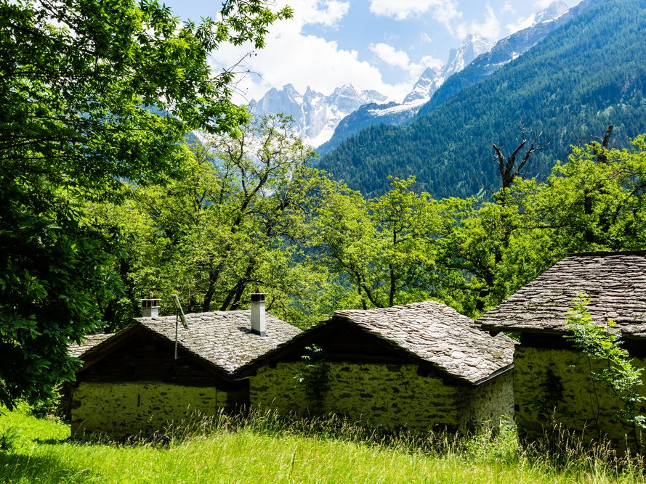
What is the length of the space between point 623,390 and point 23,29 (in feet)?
39.2

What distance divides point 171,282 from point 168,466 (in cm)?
2010

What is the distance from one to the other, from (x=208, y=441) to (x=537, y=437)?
7.29 metres

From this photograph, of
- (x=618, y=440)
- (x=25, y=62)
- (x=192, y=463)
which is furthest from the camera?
(x=618, y=440)

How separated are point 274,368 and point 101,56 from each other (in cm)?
1016

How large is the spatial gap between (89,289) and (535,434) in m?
9.72

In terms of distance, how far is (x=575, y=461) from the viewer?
338 inches

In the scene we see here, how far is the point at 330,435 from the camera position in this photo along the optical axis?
11335 mm

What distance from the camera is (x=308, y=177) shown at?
28846 mm

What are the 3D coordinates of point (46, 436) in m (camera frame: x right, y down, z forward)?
(-11.13, 7.85, 19.59)

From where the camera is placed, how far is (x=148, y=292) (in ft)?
84.9

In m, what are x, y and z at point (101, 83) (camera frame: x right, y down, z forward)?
(-3.98, -2.85, 8.73)

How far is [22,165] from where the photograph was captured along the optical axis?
26.3 feet

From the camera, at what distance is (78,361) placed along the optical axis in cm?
697

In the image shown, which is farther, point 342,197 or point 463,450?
point 342,197

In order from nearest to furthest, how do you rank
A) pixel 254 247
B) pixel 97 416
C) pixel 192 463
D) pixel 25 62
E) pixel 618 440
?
pixel 192 463
pixel 25 62
pixel 618 440
pixel 97 416
pixel 254 247

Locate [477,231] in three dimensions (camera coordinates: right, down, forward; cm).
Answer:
(881, -58, 2773)

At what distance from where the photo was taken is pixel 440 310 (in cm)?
1849

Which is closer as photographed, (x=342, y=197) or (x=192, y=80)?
(x=192, y=80)

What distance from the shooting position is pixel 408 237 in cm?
3246

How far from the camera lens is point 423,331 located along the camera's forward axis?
1472 cm

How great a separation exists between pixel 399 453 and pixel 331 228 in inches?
865

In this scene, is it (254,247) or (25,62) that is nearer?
(25,62)
